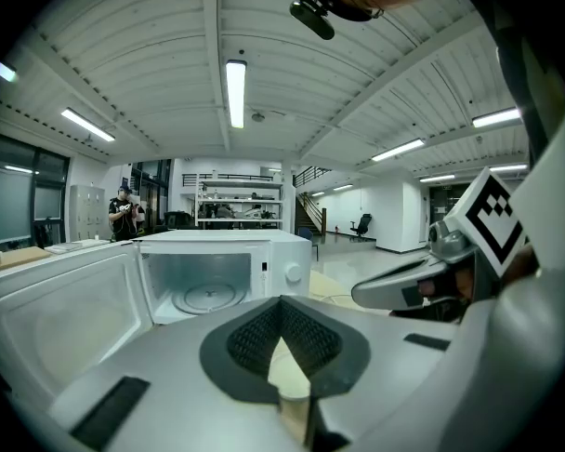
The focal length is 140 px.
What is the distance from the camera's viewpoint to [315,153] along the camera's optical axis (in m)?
3.62

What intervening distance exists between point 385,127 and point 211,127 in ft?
11.47

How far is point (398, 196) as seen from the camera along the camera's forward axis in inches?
152.04

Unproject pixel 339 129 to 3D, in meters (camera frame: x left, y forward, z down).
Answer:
(-1.079, 2.247, -1.809)

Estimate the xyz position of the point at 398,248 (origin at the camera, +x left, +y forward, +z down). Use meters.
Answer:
(-3.872, 3.924, 0.752)

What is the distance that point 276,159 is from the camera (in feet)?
11.47

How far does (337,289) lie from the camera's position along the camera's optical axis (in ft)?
1.87

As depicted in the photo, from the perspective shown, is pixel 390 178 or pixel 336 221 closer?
pixel 390 178

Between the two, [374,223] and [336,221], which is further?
[336,221]

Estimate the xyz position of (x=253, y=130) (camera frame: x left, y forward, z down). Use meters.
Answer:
(0.604, 2.591, -2.007)

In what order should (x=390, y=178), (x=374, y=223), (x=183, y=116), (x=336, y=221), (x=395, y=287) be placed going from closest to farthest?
1. (x=395, y=287)
2. (x=183, y=116)
3. (x=390, y=178)
4. (x=374, y=223)
5. (x=336, y=221)

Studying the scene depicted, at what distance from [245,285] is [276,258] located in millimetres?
274

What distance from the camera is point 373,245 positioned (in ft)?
15.32

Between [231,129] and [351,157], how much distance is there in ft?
10.82

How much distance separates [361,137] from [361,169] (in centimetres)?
174.4

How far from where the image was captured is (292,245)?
1.032ft

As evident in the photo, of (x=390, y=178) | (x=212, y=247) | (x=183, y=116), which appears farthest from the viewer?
(x=390, y=178)

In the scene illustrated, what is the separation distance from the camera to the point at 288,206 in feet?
11.75

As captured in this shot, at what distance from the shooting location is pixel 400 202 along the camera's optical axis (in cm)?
379.6

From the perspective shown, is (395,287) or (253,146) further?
(253,146)

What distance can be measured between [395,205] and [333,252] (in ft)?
8.80

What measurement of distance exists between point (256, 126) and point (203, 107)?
1.07 metres

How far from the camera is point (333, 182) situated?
17.240ft
